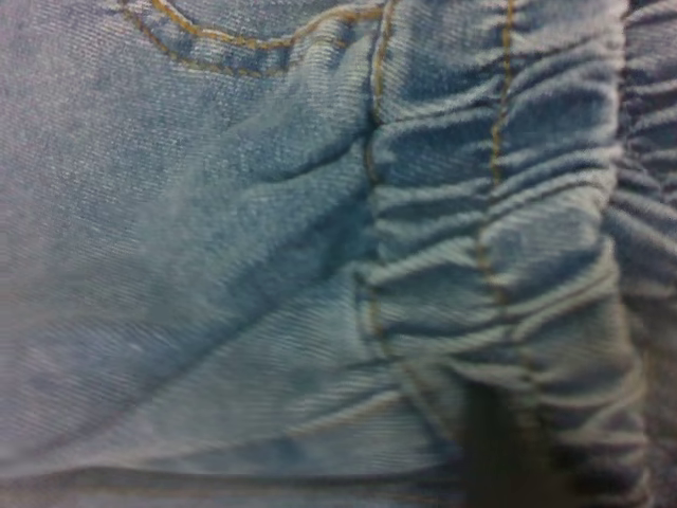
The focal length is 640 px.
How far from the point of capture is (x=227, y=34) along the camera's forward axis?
0.470ft

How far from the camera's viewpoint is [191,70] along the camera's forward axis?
0.475 ft

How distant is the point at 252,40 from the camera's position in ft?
0.464

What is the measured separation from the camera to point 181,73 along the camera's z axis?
145mm

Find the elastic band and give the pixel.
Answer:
(509, 265)

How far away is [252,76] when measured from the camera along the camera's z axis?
0.141 meters

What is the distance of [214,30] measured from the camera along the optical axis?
5.68 inches
